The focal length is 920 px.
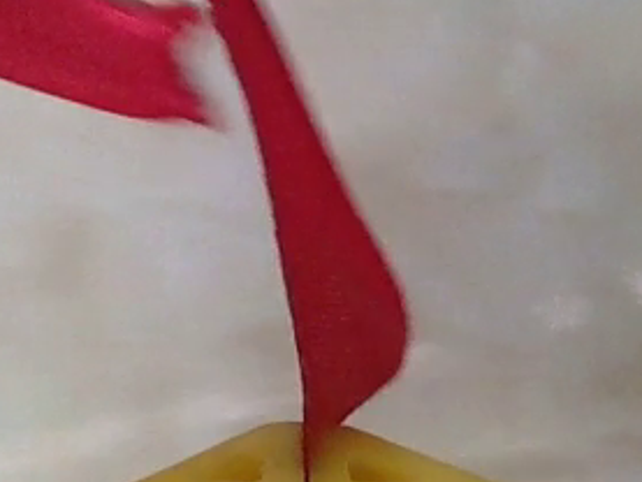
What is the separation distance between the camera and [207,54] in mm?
135

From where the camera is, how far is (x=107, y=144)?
0.142 metres

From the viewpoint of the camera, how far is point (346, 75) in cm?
13.6

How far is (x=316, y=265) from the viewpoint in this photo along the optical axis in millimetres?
149

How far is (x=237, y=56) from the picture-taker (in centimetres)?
13.5

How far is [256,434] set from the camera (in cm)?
8.9

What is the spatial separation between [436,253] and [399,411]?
2.9 centimetres

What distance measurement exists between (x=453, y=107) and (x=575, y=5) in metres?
0.023

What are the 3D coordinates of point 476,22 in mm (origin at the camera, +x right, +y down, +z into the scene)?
(23, -32, 132)

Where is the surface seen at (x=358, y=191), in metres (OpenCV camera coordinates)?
(0.006, -0.008, 0.143)

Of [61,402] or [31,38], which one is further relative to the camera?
[61,402]

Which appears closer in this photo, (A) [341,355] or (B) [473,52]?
(B) [473,52]

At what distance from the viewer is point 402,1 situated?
13.1cm

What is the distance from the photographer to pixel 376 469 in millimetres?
84

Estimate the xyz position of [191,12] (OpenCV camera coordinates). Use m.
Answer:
(-0.019, -0.034, 0.132)

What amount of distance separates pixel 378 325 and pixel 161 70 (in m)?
0.054

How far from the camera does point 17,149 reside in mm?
142

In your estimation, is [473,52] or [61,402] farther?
[61,402]

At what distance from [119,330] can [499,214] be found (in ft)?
0.214

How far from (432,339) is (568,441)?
30 millimetres
